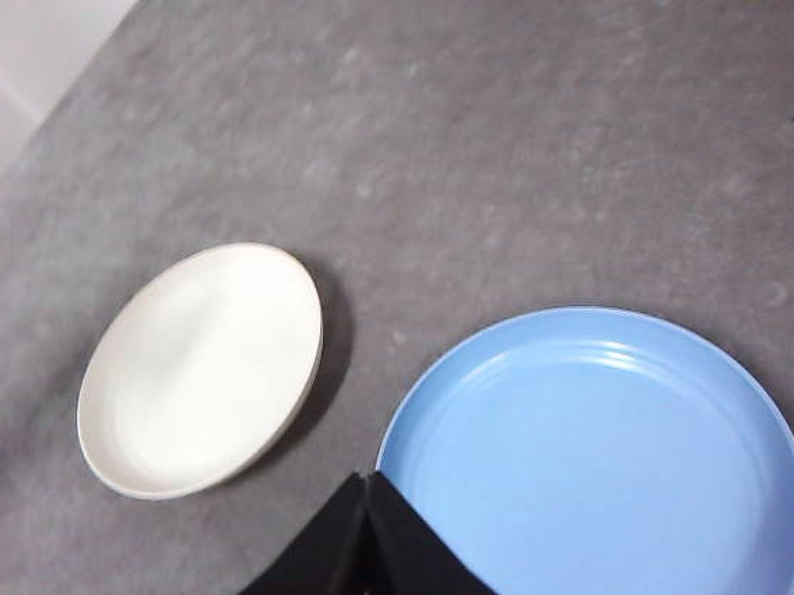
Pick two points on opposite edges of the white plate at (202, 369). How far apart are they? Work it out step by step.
Actual size ≈ 19.4 cm
Edges: (97, 475), (304, 268)
Size in pixels = √((304 - 97)² + (475 - 268)²) = 293 px
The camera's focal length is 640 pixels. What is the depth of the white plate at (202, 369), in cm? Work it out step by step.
Depth = focal length × actual size / size in pixels = 640 × 19.4 / 293 = 42.4 cm
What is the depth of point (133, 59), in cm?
78.0
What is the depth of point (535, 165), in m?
0.449
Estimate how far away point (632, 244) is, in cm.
38.9
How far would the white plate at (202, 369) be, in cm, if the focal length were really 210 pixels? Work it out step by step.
Depth = focal length × actual size / size in pixels = 210 × 19.4 / 293 = 13.9 cm
